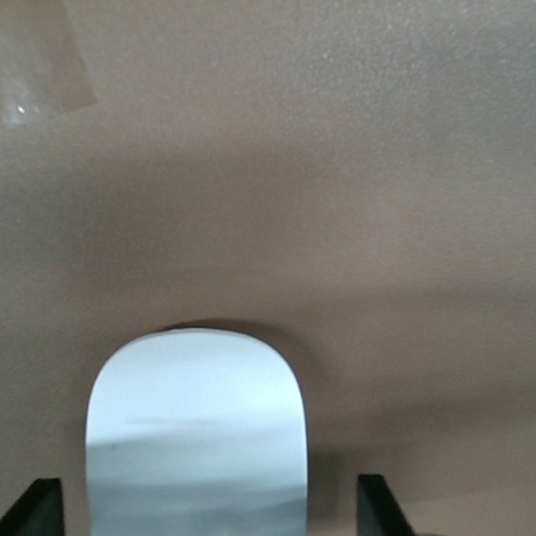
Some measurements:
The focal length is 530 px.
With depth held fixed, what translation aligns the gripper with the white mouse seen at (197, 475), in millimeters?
2 millimetres left, 15 millimetres up
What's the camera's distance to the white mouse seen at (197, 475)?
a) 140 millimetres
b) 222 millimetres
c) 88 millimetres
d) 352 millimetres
a
